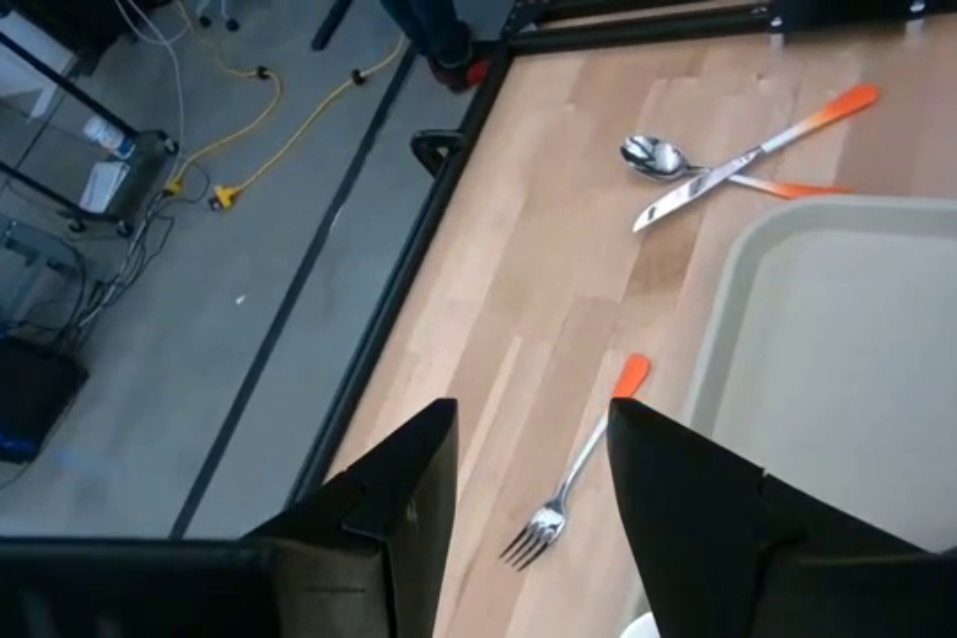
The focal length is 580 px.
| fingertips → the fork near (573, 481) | 390 mm |
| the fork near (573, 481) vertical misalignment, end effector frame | 228 mm down |
